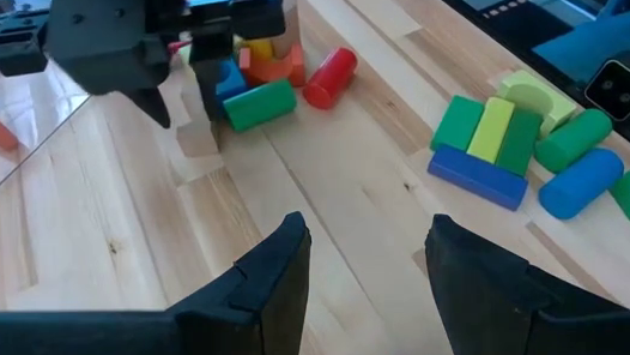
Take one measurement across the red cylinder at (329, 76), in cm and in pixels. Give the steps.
Physical size ≈ 3.0 cm
Endpoints: (318, 69), (345, 87)
Size in the image = sqrt((345 - 318)^2 + (87 - 69)^2) = 32 px
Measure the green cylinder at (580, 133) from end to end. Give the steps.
Physical size ≈ 6.6 cm
Endpoints: (541, 163), (605, 115)
Size in the image = sqrt((605 - 541)^2 + (163 - 115)^2) = 80 px
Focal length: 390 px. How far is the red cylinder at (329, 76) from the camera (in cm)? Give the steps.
Depth = focal length * physical size / size in the image = 390 * 3.0 / 32 = 36.6 cm
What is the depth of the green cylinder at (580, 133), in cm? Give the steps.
Depth = focal length * physical size / size in the image = 390 * 6.6 / 80 = 32.2 cm
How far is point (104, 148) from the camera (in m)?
0.35
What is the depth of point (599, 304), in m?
0.06
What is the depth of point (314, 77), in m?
0.36
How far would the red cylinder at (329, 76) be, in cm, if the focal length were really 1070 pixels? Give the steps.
Depth = focal length * physical size / size in the image = 1070 * 3.0 / 32 = 100.3 cm
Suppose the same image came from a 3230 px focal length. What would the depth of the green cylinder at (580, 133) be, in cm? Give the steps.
Depth = focal length * physical size / size in the image = 3230 * 6.6 / 80 = 266.5 cm
